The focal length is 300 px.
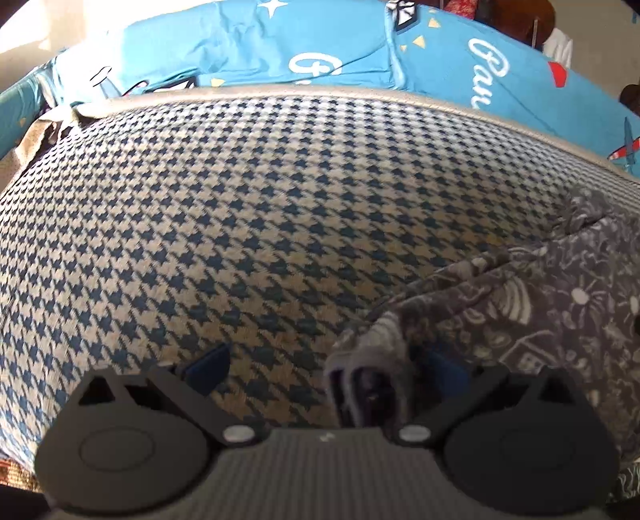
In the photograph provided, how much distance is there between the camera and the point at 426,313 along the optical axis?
0.498 feet

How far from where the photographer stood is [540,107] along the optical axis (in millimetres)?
378

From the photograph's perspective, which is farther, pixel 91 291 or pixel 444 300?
pixel 91 291

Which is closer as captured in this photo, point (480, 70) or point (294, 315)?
point (294, 315)

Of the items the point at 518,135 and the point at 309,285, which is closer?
the point at 309,285

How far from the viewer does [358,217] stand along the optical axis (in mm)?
246

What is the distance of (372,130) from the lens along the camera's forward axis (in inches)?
12.81

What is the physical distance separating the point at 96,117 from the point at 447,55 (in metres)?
0.612

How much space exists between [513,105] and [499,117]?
1.71 inches

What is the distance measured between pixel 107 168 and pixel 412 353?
38.2 centimetres

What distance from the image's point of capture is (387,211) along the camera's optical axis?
0.252 meters

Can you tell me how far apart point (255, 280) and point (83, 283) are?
0.152 metres

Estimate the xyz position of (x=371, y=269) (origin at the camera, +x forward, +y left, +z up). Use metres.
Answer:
(0.213, -0.032, 0.004)

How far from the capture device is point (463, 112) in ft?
1.269

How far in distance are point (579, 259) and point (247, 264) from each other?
0.276 metres

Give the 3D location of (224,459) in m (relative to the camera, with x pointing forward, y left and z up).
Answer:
(0.051, 0.021, -0.039)

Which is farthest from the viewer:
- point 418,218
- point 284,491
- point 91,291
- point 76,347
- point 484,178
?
point 484,178

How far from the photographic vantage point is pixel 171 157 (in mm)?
286

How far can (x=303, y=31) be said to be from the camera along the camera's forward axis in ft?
1.115

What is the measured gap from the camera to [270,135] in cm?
31.1

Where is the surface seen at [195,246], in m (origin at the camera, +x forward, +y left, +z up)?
(0.216, 0.102, 0.022)

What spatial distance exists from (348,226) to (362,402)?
0.145 meters

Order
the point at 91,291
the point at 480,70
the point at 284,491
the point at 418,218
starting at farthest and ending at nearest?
the point at 480,70
the point at 418,218
the point at 91,291
the point at 284,491
